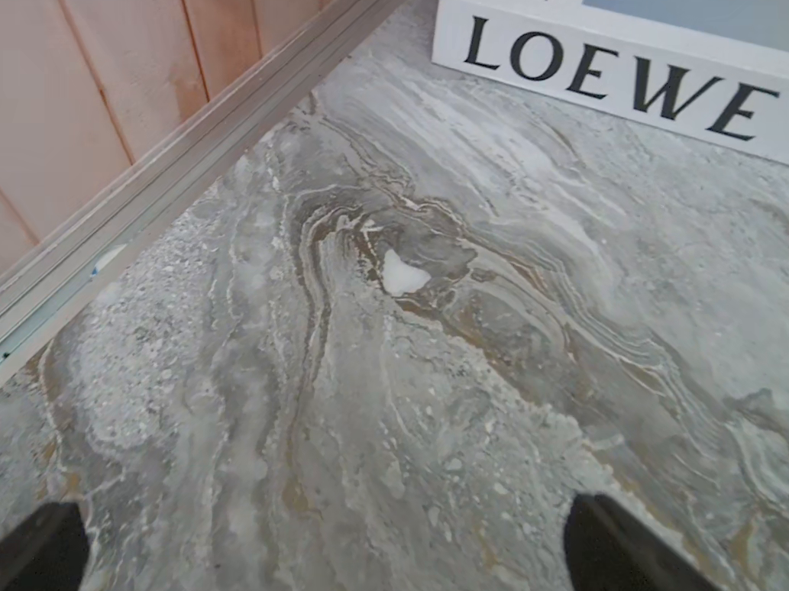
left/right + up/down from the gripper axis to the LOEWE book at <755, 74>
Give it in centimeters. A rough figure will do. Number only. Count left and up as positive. (-18, 4)
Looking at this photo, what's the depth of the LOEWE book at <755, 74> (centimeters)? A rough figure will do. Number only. 22
